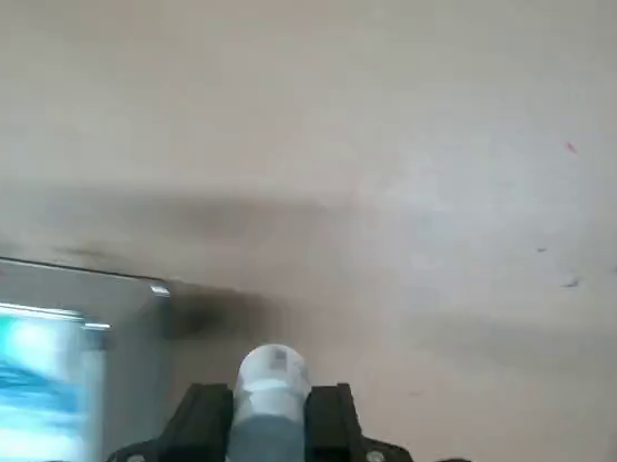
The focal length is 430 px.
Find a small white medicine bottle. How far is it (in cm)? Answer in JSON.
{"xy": [274, 376], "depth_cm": 13.6}
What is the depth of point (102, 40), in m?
0.298
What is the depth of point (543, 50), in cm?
29.0
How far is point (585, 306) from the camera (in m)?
0.316
